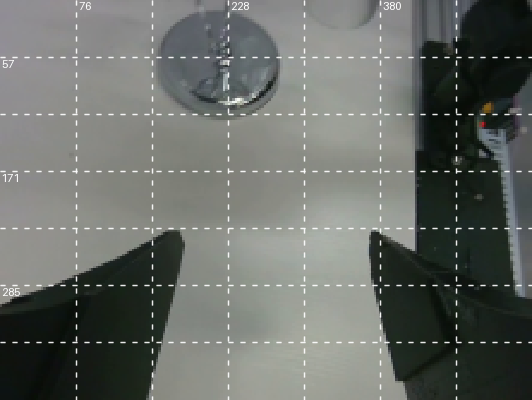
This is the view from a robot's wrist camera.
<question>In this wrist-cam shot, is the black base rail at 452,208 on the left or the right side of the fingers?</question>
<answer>Right.</answer>
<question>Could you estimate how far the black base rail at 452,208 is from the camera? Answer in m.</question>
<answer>~0.387 m.</answer>
